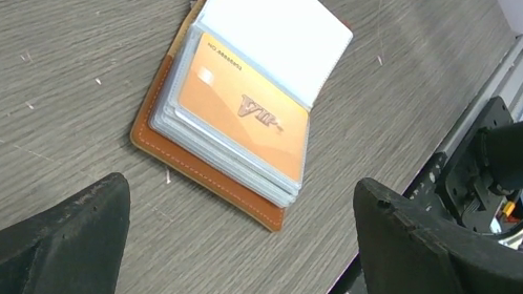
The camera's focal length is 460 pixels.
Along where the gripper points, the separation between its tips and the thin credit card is 3.5 inches.
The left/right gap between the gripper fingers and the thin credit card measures 0.3 inches to the left.
